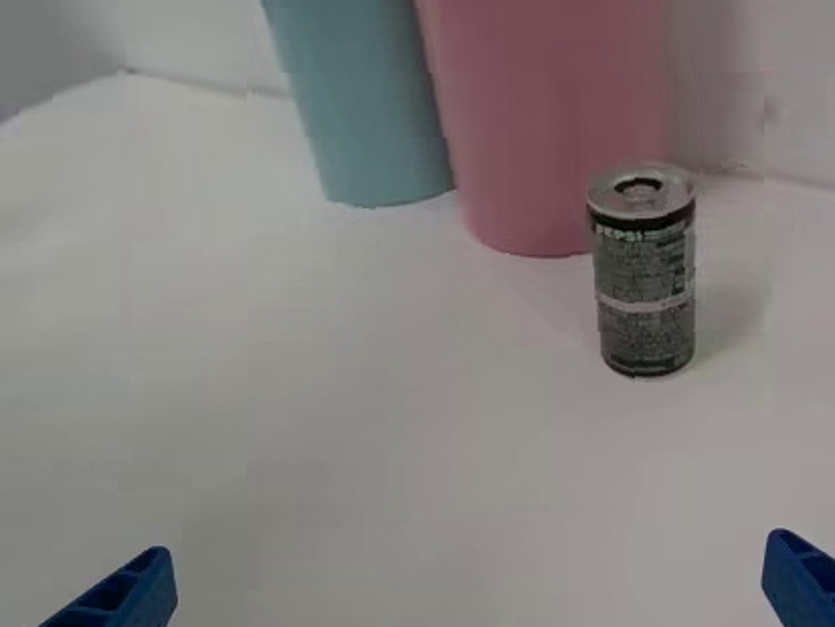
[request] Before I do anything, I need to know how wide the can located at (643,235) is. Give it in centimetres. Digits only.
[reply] 4.9
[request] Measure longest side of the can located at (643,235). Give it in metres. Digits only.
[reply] 0.110
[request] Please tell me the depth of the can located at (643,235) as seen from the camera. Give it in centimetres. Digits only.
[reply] 37.5
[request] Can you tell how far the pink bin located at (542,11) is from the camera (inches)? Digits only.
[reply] 17.3
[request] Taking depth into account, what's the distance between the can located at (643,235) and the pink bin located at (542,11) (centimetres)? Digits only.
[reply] 15.4
